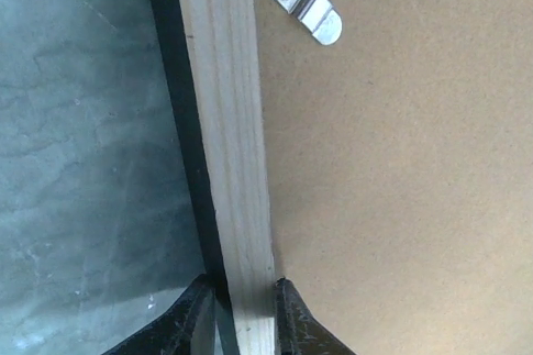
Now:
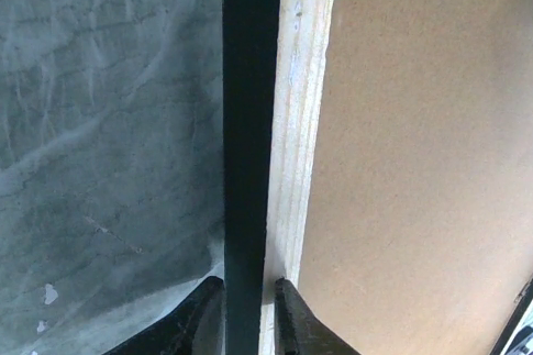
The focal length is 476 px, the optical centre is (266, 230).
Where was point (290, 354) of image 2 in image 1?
on the gripper
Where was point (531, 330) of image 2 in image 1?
out of view
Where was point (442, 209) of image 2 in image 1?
out of view
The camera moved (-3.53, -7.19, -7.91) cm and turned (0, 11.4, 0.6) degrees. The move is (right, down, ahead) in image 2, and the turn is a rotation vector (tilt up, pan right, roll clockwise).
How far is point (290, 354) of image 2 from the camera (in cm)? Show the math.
Same point in image 1: it moves with the camera, so can't triangulate
Depth ≈ 8.7 cm
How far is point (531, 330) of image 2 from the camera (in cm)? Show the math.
Same point in image 1: out of view, so can't triangulate
Depth ≈ 63.8 cm
